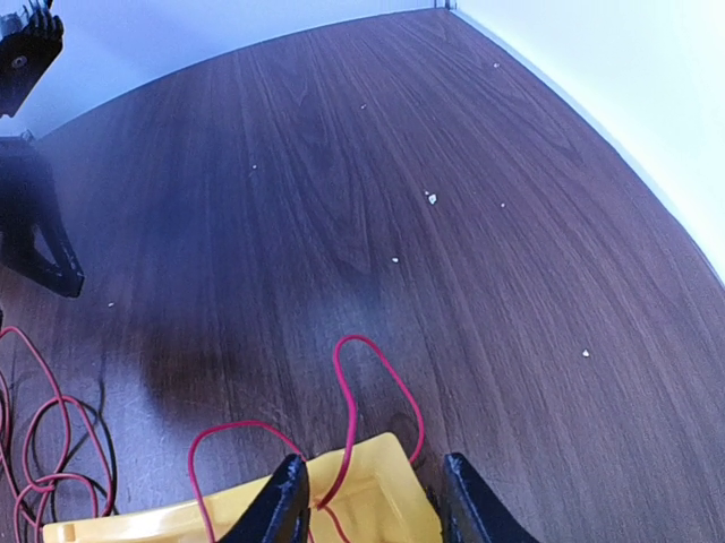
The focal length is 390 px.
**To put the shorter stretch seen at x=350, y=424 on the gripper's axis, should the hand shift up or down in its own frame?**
Down.

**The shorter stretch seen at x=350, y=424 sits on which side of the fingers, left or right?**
Left.

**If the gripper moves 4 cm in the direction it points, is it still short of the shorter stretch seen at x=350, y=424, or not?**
Yes.

